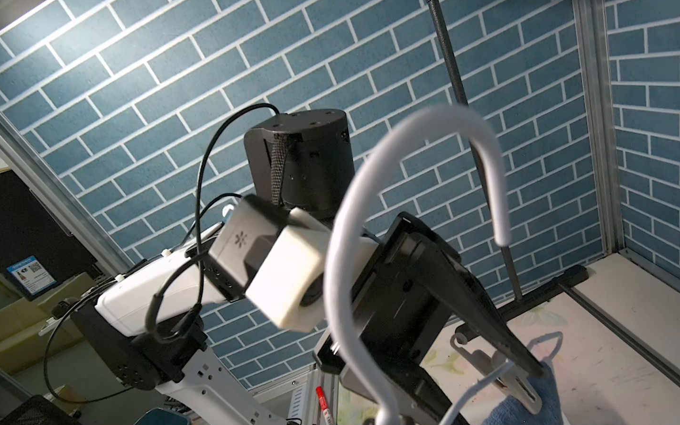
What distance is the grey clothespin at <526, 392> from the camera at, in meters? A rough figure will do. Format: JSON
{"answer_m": 0.17}
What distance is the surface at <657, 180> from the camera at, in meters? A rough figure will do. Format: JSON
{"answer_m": 0.52}
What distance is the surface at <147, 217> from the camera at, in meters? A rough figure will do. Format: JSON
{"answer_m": 0.72}
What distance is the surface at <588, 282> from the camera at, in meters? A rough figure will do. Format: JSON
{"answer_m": 0.62}
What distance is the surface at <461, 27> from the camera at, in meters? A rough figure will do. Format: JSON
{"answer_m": 0.58}
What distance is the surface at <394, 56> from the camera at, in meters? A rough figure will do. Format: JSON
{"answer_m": 0.60}
